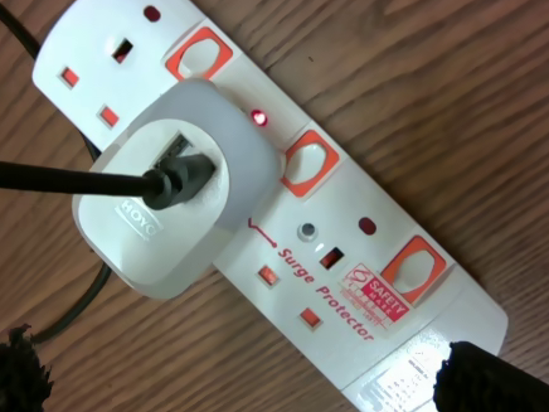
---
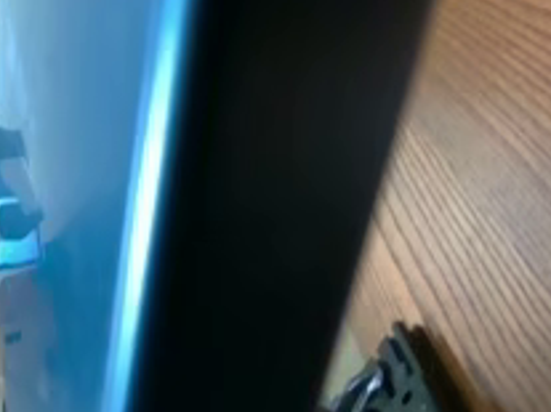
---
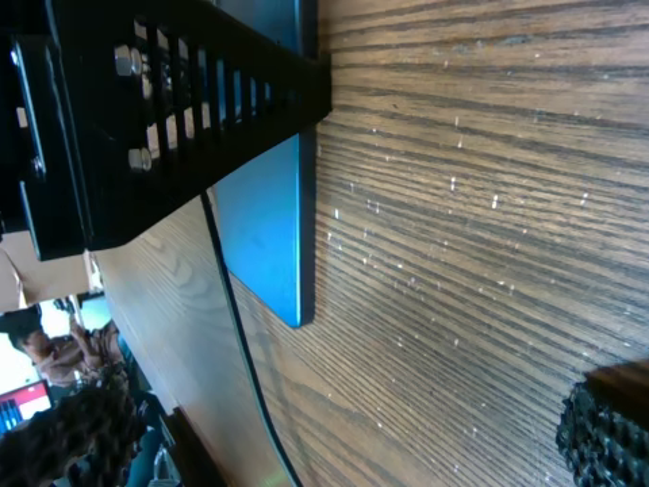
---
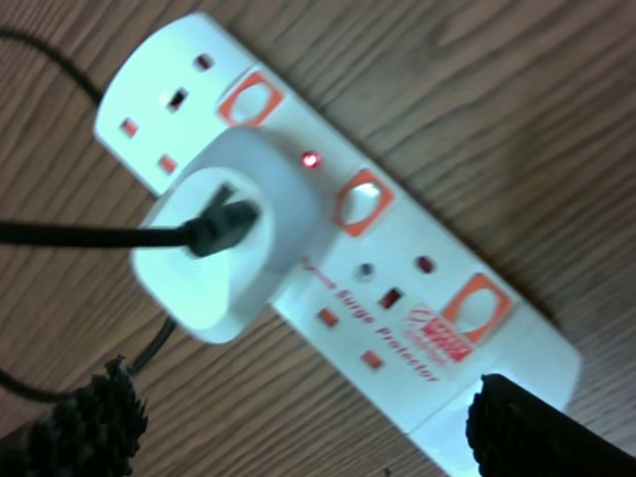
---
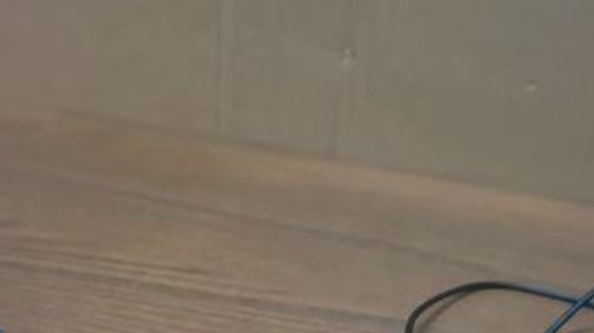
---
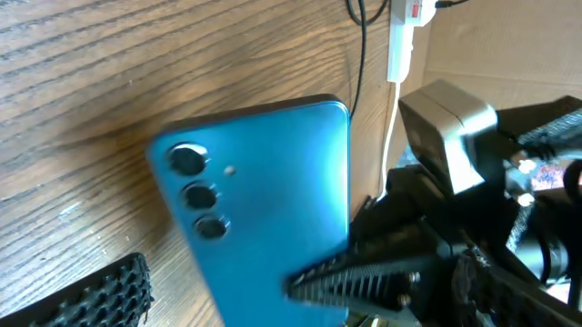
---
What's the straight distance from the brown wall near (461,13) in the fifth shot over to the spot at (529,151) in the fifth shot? The brown wall near (461,13) in the fifth shot and the spot at (529,151) in the fifth shot are 0.157 metres apart.
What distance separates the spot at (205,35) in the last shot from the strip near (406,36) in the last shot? Between the spot at (205,35) in the last shot and the strip near (406,36) in the last shot, the distance is 0.398 metres.
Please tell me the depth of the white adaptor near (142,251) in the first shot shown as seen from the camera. From the lens, the white adaptor near (142,251) in the first shot shown is about 0.122 metres away.
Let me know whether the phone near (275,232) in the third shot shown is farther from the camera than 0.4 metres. no
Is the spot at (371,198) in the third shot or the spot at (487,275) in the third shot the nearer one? Looking at the spot at (371,198) in the third shot and the spot at (487,275) in the third shot, what sits nearer the lens is the spot at (487,275) in the third shot.
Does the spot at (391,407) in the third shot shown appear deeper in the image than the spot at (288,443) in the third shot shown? no
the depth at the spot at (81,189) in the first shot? The spot at (81,189) in the first shot sits 0.076 metres from the camera.
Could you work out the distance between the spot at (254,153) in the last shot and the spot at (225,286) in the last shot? A straight line from the spot at (254,153) in the last shot to the spot at (225,286) in the last shot would be 0.075 metres long.
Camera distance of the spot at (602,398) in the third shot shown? Measured from the camera, the spot at (602,398) in the third shot shown is 0.082 metres away.
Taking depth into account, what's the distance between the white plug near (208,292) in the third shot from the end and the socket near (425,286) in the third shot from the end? The distance of the white plug near (208,292) in the third shot from the end from the socket near (425,286) in the third shot from the end is about 0.072 metres.
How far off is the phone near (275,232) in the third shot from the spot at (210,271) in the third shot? In the real scene, the spot at (210,271) in the third shot and the phone near (275,232) in the third shot are separated by 0.111 metres, point to point.
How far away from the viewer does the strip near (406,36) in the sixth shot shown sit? The photo places the strip near (406,36) in the sixth shot shown at a depth of 0.474 metres.
